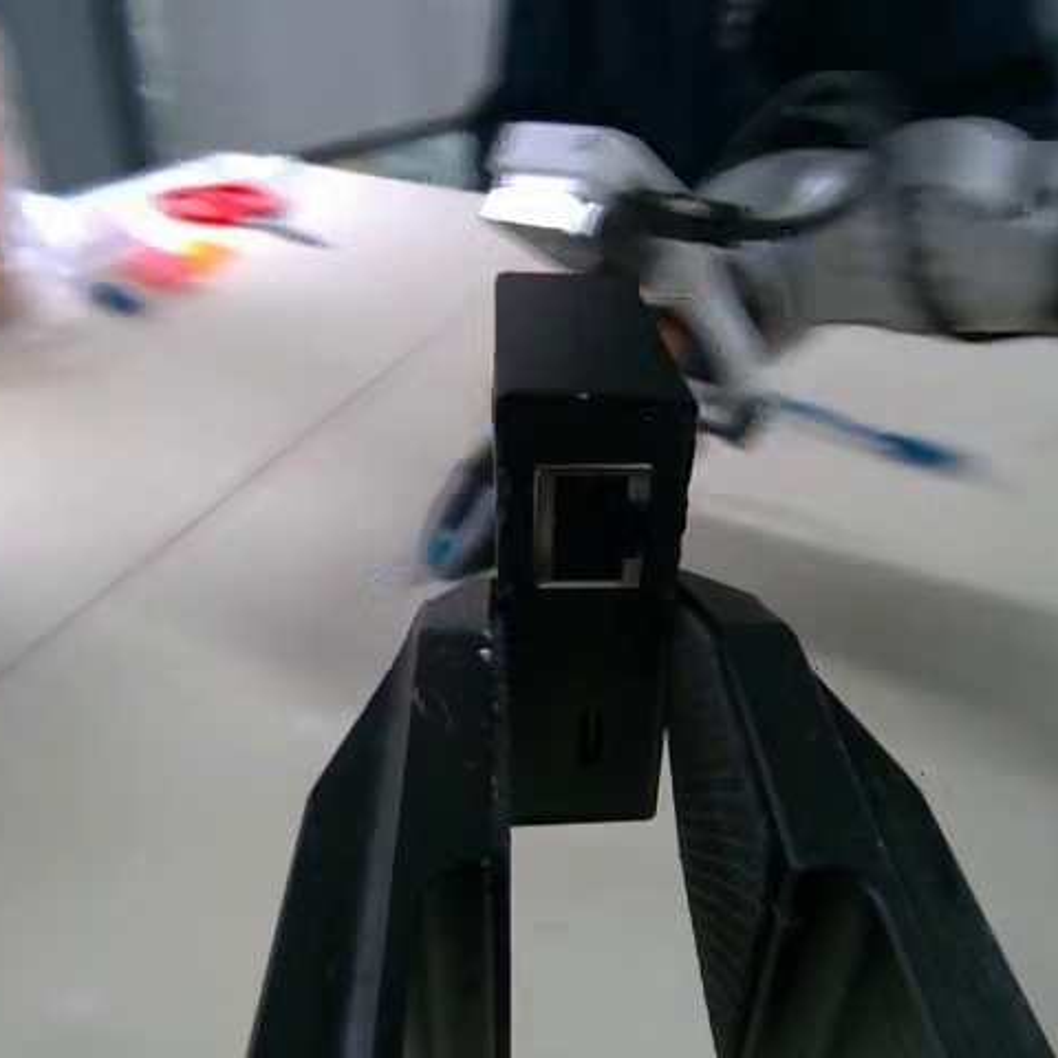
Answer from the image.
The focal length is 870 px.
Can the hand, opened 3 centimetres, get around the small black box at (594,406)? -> Yes
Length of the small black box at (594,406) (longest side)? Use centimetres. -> 7.2 centimetres
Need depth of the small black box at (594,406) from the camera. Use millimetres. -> 84 millimetres
